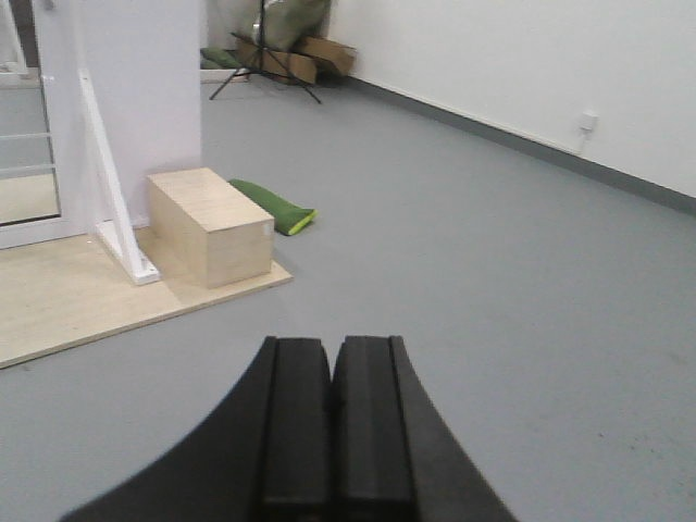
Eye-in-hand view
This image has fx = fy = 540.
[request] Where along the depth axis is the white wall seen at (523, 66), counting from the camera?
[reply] 3.34m from the camera.
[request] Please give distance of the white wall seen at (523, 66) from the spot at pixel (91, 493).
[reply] Around 3.21m.
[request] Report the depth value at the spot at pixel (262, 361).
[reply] 0.13m or so.
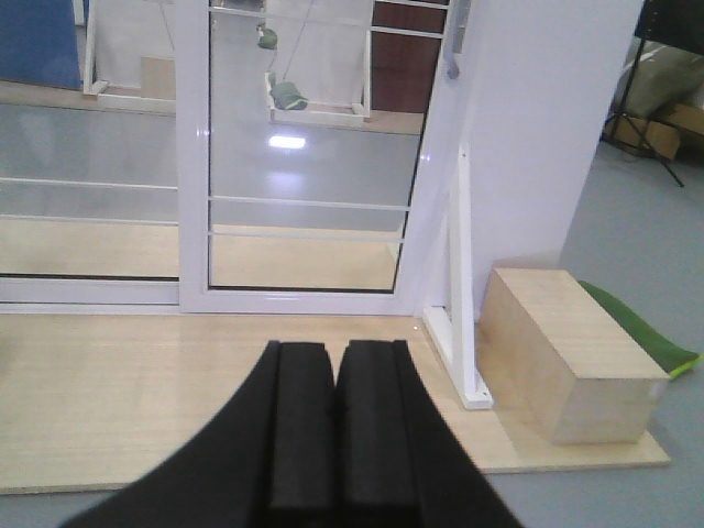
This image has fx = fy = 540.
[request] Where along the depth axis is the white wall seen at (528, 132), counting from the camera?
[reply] 1.53m from the camera.
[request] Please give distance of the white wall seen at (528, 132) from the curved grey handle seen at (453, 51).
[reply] Around 0.33m.
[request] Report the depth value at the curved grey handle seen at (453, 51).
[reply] 1.37m or so.
